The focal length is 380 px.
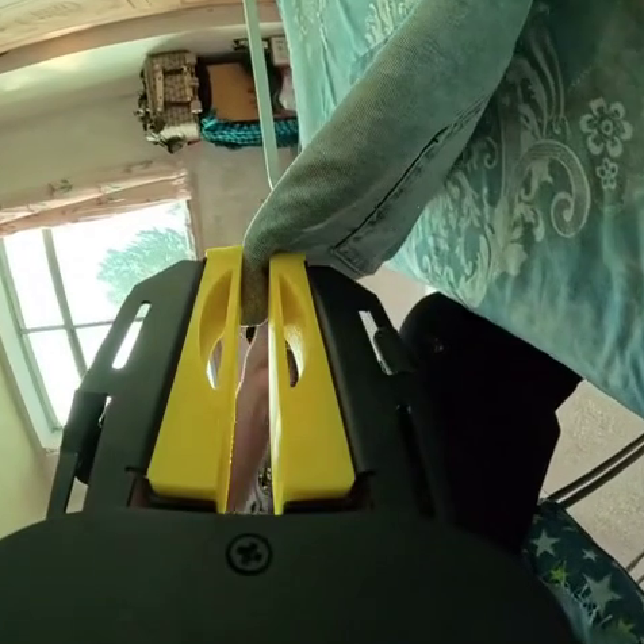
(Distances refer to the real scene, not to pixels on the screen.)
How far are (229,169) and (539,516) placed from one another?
10.721ft

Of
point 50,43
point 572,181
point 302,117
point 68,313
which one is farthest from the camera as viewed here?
point 68,313

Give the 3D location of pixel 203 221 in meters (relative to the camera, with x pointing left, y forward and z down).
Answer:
(1.047, 3.185, -0.891)

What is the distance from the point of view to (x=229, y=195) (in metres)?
3.143

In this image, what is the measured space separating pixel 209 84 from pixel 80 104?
4.509ft

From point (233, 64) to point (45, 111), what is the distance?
1.834 metres

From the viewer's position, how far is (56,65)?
5.419ft

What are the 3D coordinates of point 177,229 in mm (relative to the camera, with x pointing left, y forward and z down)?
(1342, 3302, -855)

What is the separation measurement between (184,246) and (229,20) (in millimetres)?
2140

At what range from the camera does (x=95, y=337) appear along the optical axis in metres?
3.529

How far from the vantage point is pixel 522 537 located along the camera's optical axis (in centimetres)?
31.8

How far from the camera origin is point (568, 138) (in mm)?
227

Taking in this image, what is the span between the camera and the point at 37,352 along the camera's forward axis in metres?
3.429

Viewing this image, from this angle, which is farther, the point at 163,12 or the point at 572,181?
the point at 163,12

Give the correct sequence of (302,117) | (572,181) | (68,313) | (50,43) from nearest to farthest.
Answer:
(572,181) → (302,117) → (50,43) → (68,313)

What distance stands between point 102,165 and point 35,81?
39.65 inches

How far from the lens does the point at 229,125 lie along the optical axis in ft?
7.640

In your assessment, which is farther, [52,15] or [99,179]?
[99,179]

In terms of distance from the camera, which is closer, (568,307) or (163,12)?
(568,307)

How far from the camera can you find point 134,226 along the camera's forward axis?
3198 millimetres

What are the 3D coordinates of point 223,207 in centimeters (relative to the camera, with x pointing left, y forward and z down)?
(85.8, 317.9, -100.8)

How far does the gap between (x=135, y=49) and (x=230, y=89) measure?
70.9cm

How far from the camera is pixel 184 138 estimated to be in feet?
7.928
